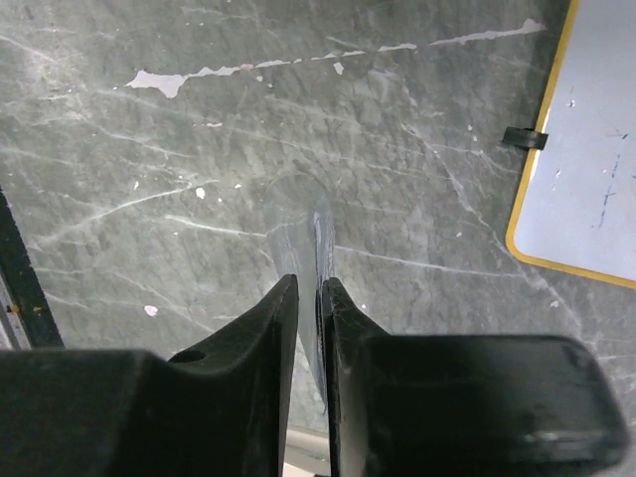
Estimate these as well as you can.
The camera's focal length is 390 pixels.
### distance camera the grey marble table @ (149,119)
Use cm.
28.1cm

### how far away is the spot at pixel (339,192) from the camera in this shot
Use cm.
32.2cm

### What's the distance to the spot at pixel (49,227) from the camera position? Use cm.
28.8cm

